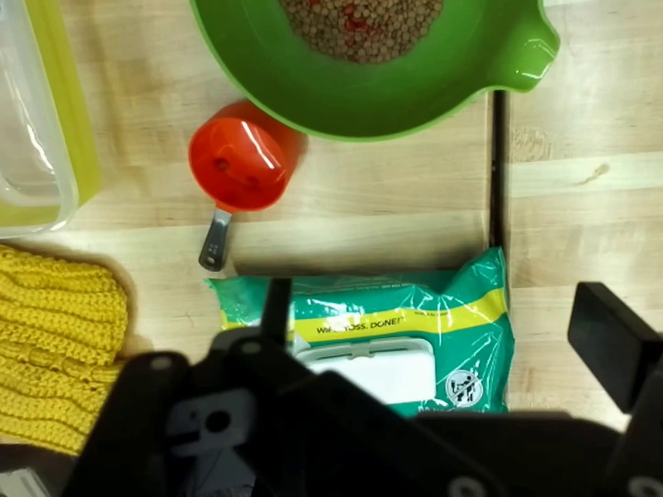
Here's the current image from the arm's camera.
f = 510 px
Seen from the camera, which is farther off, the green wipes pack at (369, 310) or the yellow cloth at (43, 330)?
The yellow cloth.
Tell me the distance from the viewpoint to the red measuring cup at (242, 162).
15.1 inches.
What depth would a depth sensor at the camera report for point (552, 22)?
13.1 inches.
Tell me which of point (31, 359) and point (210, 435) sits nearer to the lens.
Point (210, 435).
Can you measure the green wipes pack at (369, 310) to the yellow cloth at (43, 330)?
11.5 inches.
